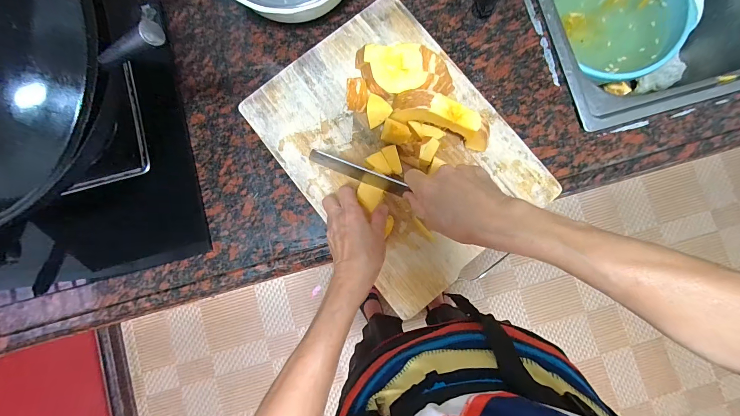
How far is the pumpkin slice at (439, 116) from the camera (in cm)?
42.5
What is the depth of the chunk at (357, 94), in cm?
44.8
